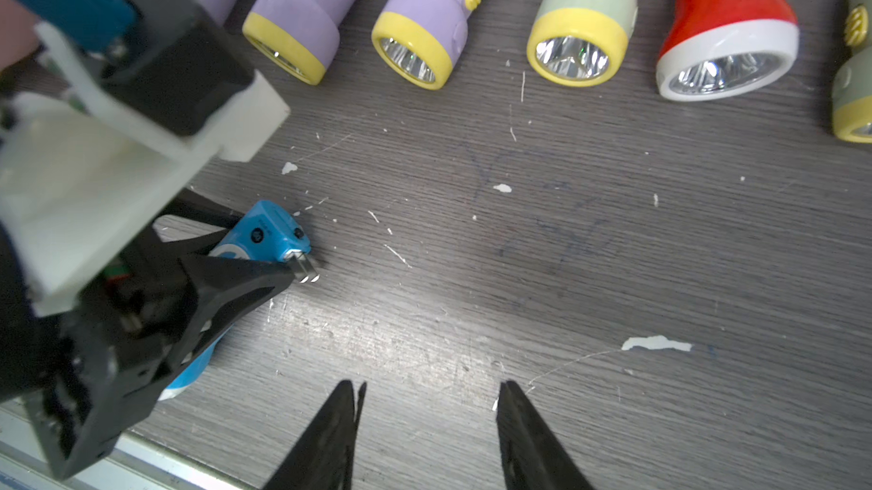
Query: up/down in my cam frame to face the purple flashlight seen at (302, 7)
Result: up
Query: The purple flashlight seen at (302, 7) — left of the gripper or not? Write 1 for yes and 0 for no.
Result: 1
Query: The purple flashlight seen at (302, 7): how far in front of the fingers, along the direction the hand points, in cm?
Result: 13.1
